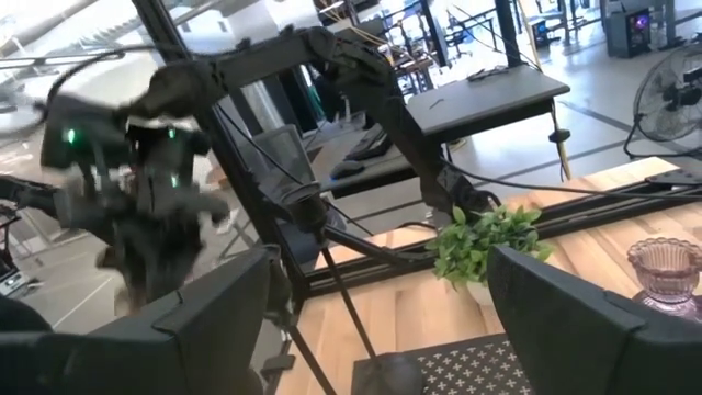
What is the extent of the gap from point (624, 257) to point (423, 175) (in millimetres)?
319

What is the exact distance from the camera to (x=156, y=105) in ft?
1.189

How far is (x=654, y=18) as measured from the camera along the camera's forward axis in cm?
347.6

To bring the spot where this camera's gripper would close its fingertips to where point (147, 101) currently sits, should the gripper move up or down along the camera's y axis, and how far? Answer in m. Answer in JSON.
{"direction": "up", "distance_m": 0.118}

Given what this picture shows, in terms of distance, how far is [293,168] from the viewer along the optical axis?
2.189 meters

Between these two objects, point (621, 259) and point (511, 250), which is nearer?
point (511, 250)

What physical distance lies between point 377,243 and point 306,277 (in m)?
0.186

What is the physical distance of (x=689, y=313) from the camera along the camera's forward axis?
22.9 cm

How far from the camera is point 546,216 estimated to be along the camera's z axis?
659mm

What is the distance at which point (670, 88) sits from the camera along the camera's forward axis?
2.091 metres

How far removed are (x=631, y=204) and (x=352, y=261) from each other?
1.680 feet

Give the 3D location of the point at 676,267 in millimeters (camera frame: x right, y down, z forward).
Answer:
(210, 43, 226)

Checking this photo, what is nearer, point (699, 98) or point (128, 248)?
point (128, 248)

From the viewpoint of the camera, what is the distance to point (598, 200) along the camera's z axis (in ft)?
2.093

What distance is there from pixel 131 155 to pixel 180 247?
10.9cm

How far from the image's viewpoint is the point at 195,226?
0.332 m

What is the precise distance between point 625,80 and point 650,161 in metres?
3.439

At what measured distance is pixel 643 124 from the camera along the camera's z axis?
216.4 centimetres

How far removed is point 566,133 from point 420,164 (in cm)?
81.2

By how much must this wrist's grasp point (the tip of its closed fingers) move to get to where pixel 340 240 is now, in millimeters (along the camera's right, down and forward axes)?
(-24, 59, 562)

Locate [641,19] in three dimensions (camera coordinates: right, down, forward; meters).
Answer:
(2.935, -1.807, 3.536)

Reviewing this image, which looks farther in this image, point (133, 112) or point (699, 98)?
point (699, 98)

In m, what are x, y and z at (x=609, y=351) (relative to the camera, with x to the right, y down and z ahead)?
(0.047, 0.027, 0.064)

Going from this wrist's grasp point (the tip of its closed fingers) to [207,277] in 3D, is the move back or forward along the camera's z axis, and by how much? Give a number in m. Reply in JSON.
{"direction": "back", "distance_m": 0.029}

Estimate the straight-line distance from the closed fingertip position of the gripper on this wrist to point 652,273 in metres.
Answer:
0.225

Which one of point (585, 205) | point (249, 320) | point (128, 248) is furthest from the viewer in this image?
point (585, 205)

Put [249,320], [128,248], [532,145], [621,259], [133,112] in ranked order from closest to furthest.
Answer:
[249,320], [128,248], [133,112], [621,259], [532,145]
